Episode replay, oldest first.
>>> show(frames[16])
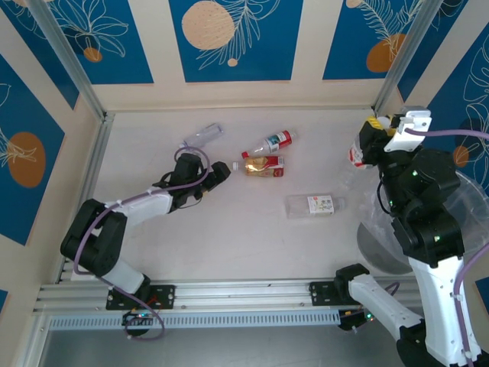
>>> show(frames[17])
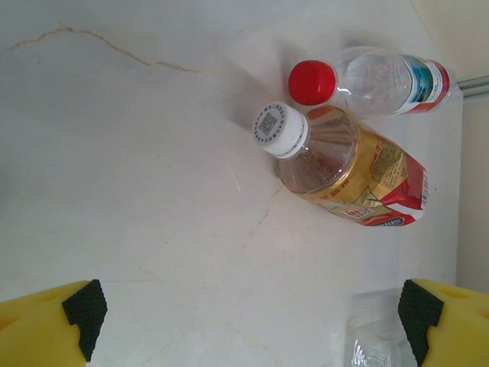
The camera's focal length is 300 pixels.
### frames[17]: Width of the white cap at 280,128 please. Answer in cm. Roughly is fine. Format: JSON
{"value_cm": 3}

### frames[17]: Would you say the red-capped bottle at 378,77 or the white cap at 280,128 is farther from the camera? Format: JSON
{"value": "red-capped bottle"}

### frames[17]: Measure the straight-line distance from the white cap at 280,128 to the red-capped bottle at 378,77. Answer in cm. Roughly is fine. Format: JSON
{"value_cm": 12}

